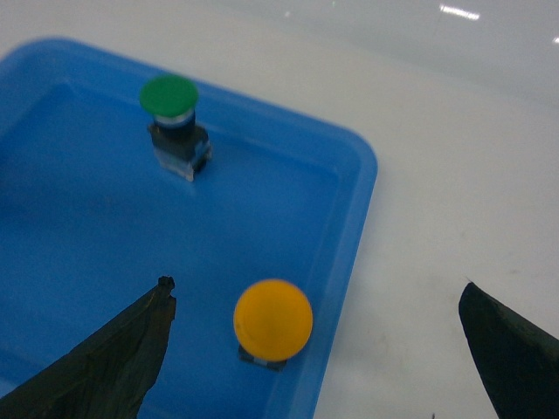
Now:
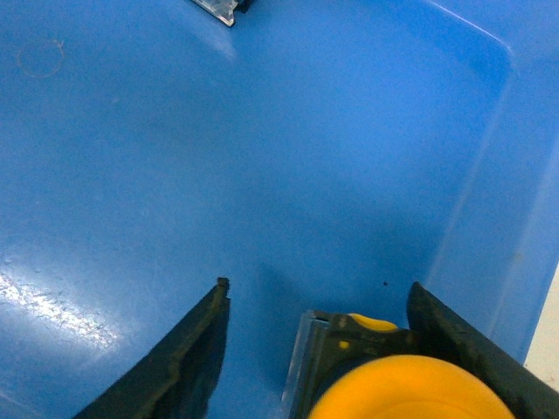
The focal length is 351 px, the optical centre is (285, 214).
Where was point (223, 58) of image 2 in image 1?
[190, 196]
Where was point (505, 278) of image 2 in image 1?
[332, 274]
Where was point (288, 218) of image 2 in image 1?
[230, 269]
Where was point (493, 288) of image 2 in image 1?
[327, 280]
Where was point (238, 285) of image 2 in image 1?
[208, 306]
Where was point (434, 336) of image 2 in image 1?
on the gripper
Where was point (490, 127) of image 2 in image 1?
[332, 208]
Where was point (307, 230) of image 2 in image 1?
[241, 273]
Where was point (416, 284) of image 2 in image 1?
on the gripper
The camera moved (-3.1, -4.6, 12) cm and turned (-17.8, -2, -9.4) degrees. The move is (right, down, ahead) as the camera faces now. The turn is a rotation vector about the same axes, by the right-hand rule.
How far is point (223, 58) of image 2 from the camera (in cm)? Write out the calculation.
Match in image 1: (190, 196)
Lens distortion: small
Corrected for the turn = (190, 196) rotated by (17.8, 2, 9.4) degrees = (210, 66)
Parallax in x = 210 - 223 = -13 px
Pixels from centre = 210 - 285 = -75 px
Depth = (focal length * move right - pixels from centre * move ahead) / parallax = (351 * (-3.1) - (-75) * 12) / (-13) = (-1088.1 - (-900)) / (-13) = -188.1 / (-13) = 14.5 cm
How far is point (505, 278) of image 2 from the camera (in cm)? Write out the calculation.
Match in image 1: (332, 274)
Lens distortion: small
Corrected for the turn = (332, 274) rotated by (17.8, 2, 9.4) degrees = (343, 172)
Parallax in x = 343 - 505 = -162 px
Pixels from centre = 343 - 285 = 58 px
Depth = (focal length * move right - pixels from centre * move ahead) / parallax = (351 * (-3.1) - 58 * 12) / (-162) = (-1088.1 - 696) / (-162) = -1784.1 / (-162) = 11.0 cm
